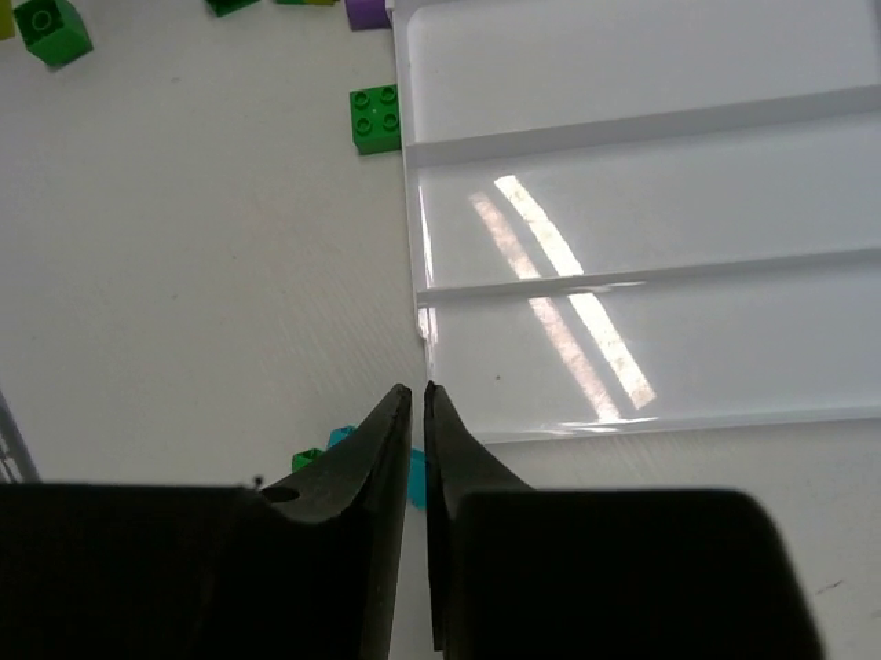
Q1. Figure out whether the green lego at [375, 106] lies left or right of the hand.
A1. Left

